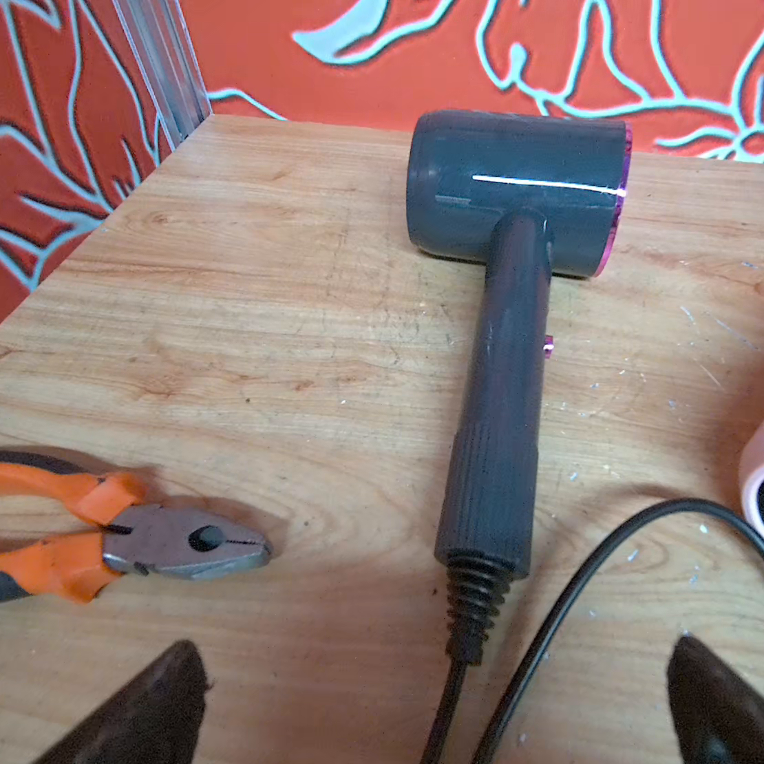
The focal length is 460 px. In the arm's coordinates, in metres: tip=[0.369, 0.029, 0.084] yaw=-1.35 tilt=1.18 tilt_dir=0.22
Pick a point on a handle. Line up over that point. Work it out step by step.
Handle: at (486, 526)
Where the gripper would land: (431, 716)
Gap right in the picture ~ 0.018 m
Gap up in the picture ~ 0.047 m
Picture right, in the arm's axes = (cos(yaw), sin(yaw)) = (cos(-1.35), sin(-1.35)) = (0.219, -0.976)
Picture up, in the arm's axes = (-sin(yaw), cos(yaw)) = (0.976, 0.219)
Move = gap right * picture right + gap up * picture up = 0.018 * (0.219, -0.976) + 0.047 * (0.976, 0.219) = (0.050, -0.007) m
Target = tip + move = (0.369, 0.029) + (0.050, -0.007) = (0.419, 0.022) m
Distance to move = sqrt(0.050**2 + (-0.007)**2) = 0.050 m
Lined up before the move (within 0.02 m)? 0.050 >= 0.02, so no
